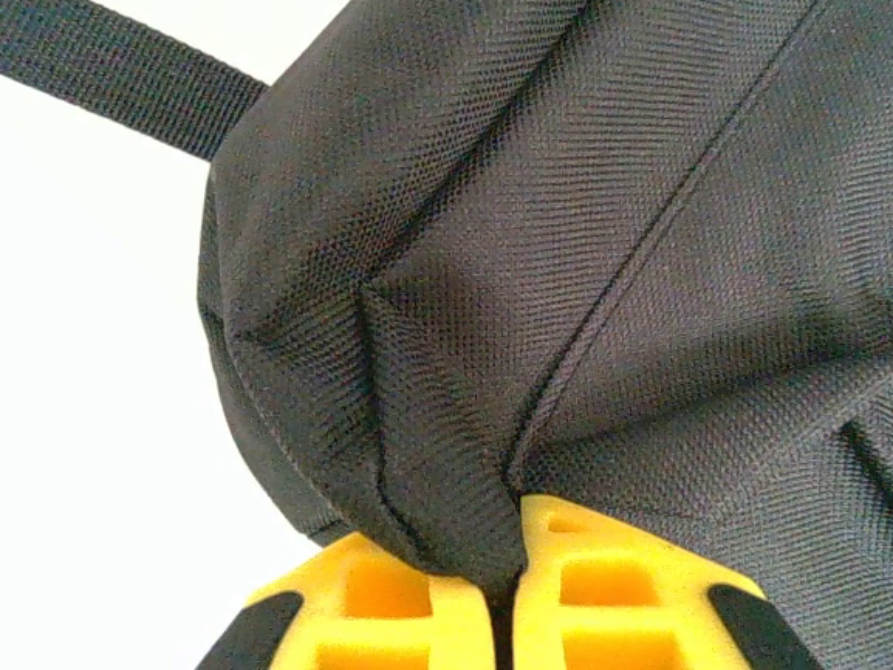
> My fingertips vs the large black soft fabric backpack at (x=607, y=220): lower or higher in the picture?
lower
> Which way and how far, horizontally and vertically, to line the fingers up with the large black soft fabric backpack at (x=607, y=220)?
1.6 cm right, then 4.1 cm up
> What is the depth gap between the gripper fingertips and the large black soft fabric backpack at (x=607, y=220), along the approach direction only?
2.3 cm
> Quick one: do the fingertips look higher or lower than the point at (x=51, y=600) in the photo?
higher
